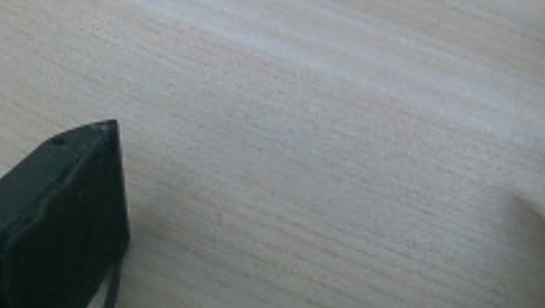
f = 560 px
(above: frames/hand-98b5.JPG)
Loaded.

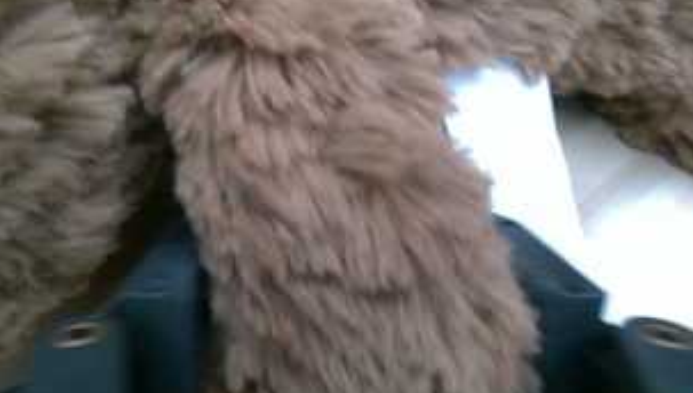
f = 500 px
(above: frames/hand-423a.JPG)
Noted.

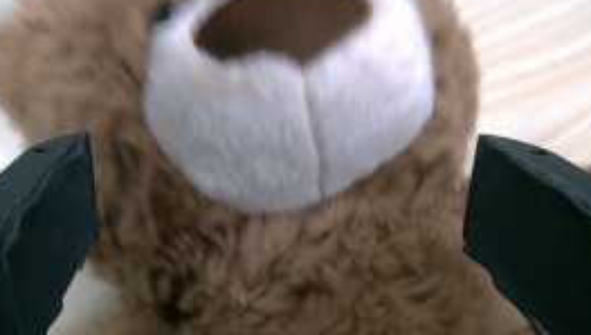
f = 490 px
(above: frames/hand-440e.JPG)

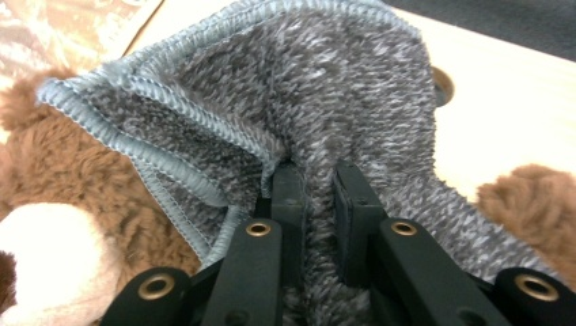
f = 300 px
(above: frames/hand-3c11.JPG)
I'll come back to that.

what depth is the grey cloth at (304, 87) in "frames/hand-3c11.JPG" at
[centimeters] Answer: approx. 10cm
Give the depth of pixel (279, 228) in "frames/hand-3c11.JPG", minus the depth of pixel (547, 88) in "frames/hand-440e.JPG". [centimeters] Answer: -19cm
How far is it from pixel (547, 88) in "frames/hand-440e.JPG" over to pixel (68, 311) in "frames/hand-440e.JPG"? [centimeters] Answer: approx. 25cm
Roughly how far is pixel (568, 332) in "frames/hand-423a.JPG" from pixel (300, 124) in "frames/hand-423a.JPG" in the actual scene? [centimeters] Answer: approx. 5cm
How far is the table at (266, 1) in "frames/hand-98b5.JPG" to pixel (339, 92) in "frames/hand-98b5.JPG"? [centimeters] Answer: approx. 3cm
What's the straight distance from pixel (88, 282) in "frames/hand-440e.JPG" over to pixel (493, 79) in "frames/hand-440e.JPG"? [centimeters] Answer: approx. 21cm
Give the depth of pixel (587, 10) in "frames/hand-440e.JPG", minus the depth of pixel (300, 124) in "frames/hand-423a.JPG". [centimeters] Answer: 20cm
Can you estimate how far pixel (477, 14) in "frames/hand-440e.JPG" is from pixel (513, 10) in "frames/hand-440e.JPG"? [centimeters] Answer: approx. 2cm
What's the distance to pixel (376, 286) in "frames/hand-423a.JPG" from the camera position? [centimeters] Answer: approx. 8cm
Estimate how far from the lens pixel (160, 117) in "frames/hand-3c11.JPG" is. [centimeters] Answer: approx. 10cm
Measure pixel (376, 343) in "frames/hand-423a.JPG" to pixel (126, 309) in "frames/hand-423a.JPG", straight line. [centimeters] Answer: approx. 4cm
